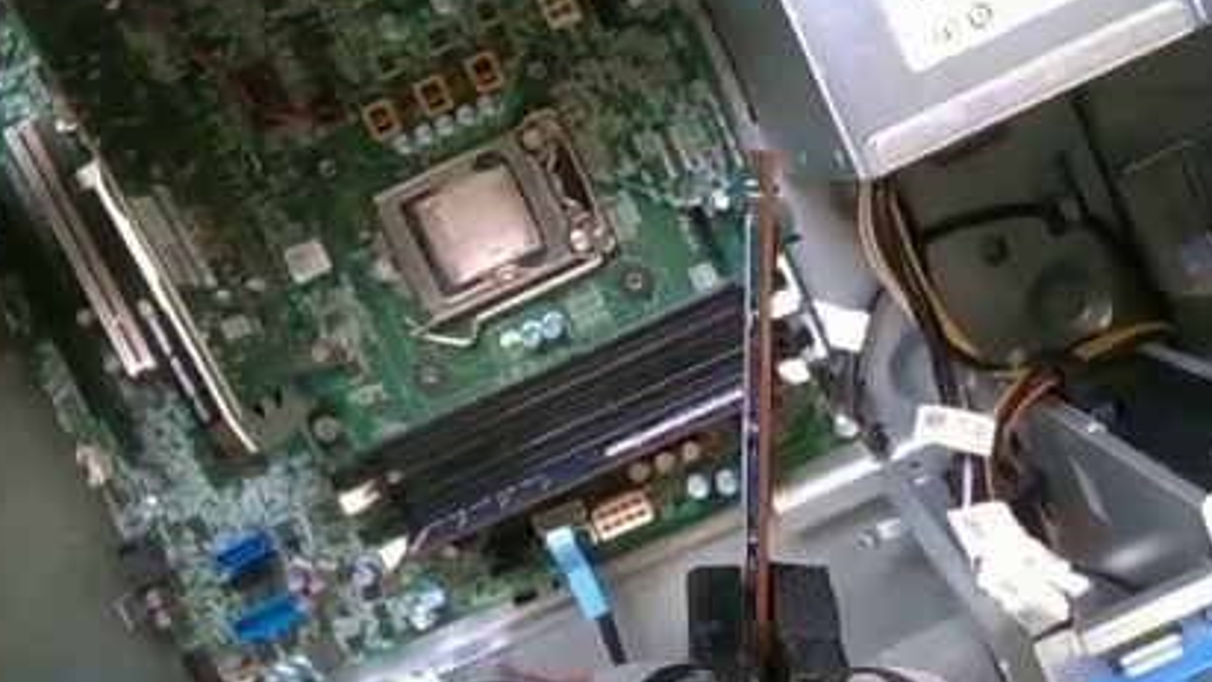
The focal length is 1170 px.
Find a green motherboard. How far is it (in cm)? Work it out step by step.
Position in the image: (413, 157)
Opposite edges: (34, 365), (708, 65)
Size in the image = √((708 − 34)² + (365 − 65)²) = 738 px
Physical size ≈ 24.5 cm
Distance = focal length × physical size ÷ size in the image = 1170 × 24.5 ÷ 738 = 38.8 cm
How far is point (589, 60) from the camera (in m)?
0.375
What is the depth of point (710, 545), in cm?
41.0
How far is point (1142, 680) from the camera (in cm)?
24.5
